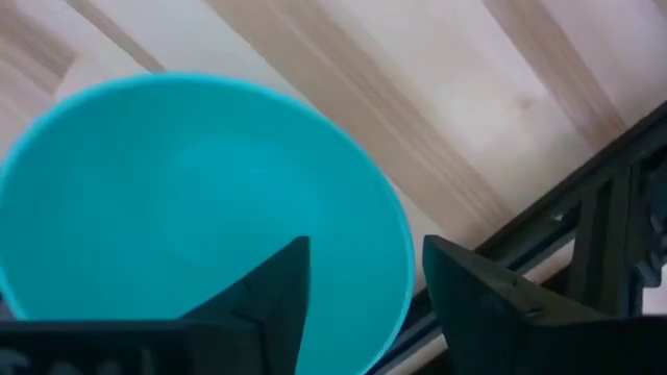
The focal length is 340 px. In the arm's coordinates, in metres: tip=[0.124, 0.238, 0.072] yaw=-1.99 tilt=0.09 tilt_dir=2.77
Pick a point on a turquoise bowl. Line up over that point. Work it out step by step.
Turquoise bowl: pixel (177, 170)
Where the gripper would land: (359, 189)
Error right in the picture ≈ -0.085 m
Error up in the picture ≈ 0.002 m
Picture right, in the arm's axes = (cos(yaw), sin(yaw)) = (cos(-1.99), sin(-1.99)) = (-0.407, -0.913)
Picture up, in the arm's axes = (-sin(yaw), cos(yaw)) = (0.913, -0.407)
Move = error right × picture right + error up × picture up = -0.085 × (-0.407, -0.913) + 0.002 × (0.913, -0.407) = (0.036, 0.077) m
New position = tip + move = (0.124, 0.238) + (0.036, 0.077) = (0.160, 0.315) m
Length of the move = √(0.036² + 0.077²) = 0.085 m
Lined up before moving (within 0.02 m)? 0.085 ≥ 0.02, so no
